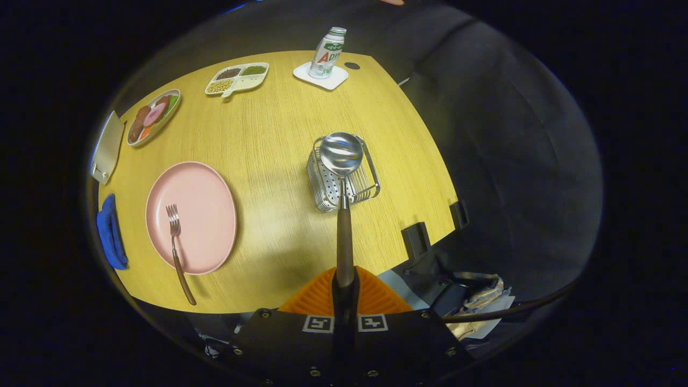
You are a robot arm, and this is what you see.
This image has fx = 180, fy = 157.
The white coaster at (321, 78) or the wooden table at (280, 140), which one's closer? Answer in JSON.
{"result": "wooden table"}
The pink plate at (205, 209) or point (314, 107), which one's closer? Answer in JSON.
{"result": "pink plate at (205, 209)"}
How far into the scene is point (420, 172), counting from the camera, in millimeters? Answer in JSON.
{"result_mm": 412}
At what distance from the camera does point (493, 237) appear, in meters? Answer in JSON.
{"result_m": 0.615}
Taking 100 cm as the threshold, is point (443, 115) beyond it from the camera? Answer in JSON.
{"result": false}
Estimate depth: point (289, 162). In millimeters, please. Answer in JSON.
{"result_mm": 298}
